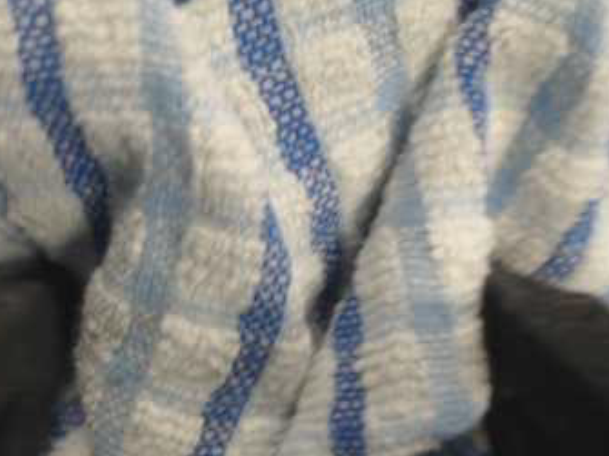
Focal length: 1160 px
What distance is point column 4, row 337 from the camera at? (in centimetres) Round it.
13 centimetres
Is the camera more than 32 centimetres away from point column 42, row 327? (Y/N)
N
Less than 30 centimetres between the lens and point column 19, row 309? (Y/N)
Y
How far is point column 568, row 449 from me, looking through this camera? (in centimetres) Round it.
12 centimetres
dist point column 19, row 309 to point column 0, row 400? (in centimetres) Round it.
1 centimetre
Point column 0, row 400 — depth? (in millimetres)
128 millimetres
